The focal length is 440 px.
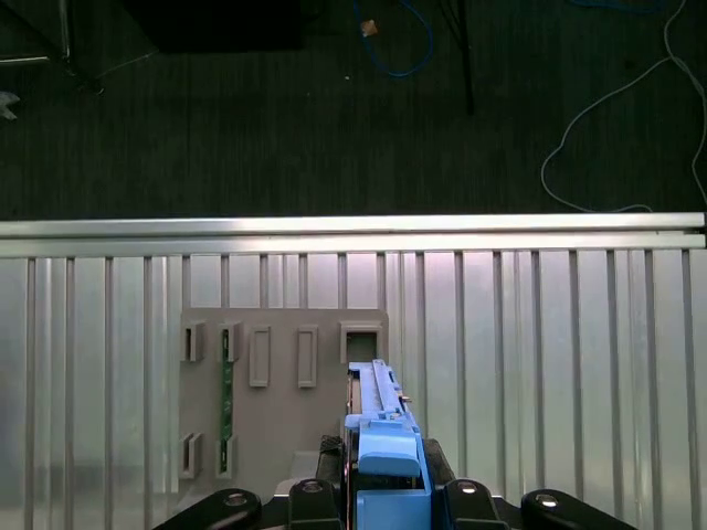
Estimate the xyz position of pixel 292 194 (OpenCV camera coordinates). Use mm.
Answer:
(-178, -219, 1262)

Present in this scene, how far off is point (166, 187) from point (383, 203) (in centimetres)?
63.2

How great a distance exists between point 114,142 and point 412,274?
1.18 meters

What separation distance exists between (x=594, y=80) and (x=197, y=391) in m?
1.42

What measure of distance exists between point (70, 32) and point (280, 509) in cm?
155.5

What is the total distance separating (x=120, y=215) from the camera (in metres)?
1.26

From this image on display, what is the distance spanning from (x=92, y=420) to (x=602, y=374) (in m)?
0.52

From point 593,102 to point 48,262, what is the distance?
4.702ft

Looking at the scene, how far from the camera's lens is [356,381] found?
224 mm

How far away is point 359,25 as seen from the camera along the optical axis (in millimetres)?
1285

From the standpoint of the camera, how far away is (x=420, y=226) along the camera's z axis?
17.65 inches

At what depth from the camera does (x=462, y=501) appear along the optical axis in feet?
0.33

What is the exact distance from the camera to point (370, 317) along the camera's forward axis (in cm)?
43.7

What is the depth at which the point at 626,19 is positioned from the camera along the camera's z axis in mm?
1313

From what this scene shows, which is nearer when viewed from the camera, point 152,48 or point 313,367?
point 313,367

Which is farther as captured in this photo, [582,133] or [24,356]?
[582,133]

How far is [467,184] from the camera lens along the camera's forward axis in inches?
50.24

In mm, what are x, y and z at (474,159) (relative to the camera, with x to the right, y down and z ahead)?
(354, -326, 1280)

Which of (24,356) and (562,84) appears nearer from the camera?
(24,356)

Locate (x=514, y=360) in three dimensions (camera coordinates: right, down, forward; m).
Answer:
(0.164, 0.092, 0.445)

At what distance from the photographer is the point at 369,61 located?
128.3 cm
